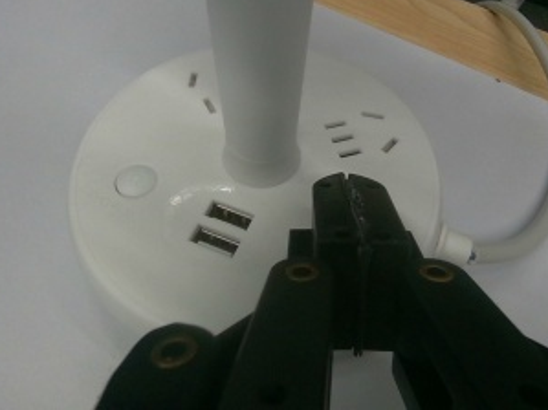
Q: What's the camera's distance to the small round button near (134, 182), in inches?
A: 4.6in
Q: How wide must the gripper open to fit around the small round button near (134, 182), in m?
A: 0.012m
